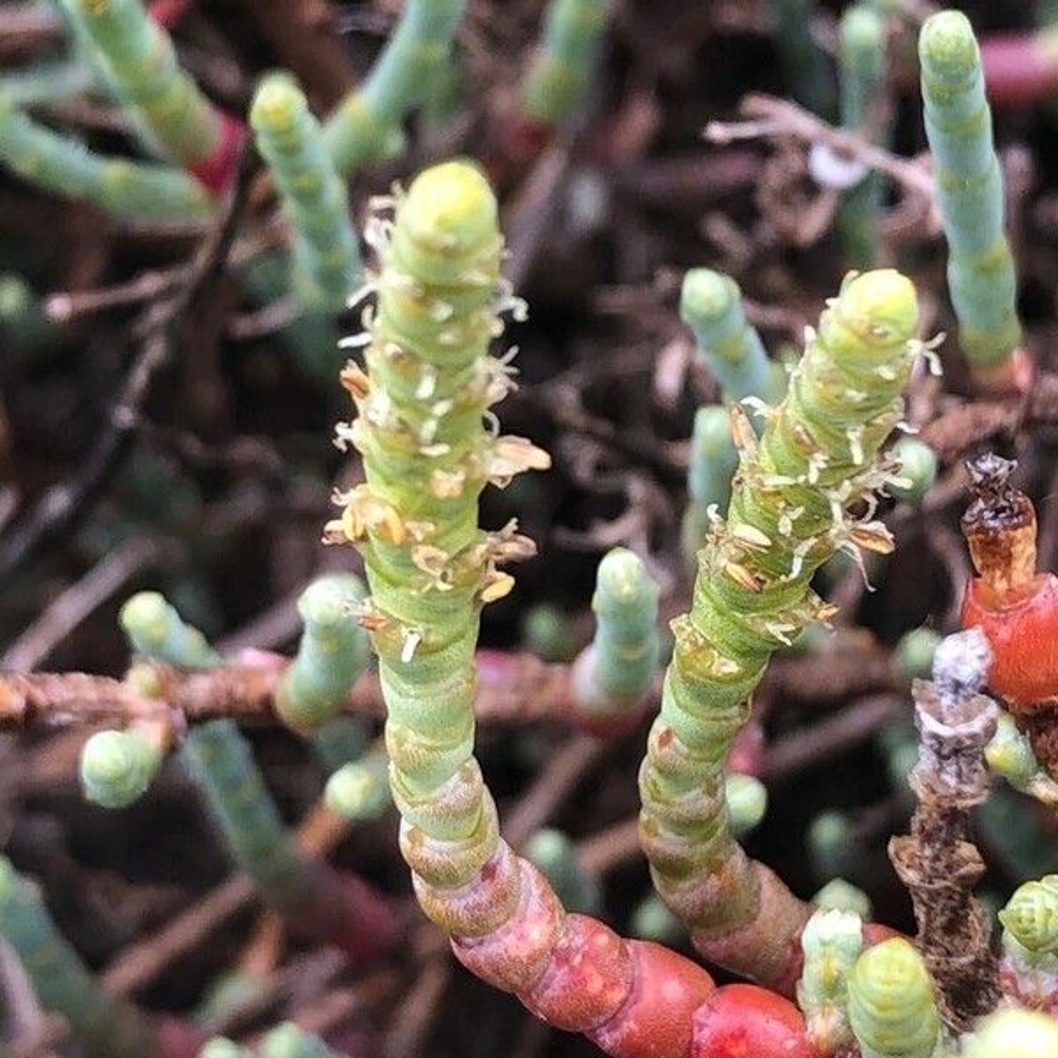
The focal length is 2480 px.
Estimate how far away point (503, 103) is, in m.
0.180
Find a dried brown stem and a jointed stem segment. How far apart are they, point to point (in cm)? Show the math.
Dried brown stem: pixel (949, 833), depth ≈ 10.7 cm
Jointed stem segment: pixel (767, 603), depth ≈ 10.7 cm
Difference across the image ≈ 1.3 cm
Depth difference = 10.7 − 10.7 = 0.0 cm
Distance = √(difference across the image² + depth difference²) = √(1.3² + 0.0²) = 1.3 cm
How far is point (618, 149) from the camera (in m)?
0.190
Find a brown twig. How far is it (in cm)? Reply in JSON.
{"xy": [815, 133], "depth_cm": 15.4}
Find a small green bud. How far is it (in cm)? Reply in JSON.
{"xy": [325, 655], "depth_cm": 12.7}
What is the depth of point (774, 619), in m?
0.107
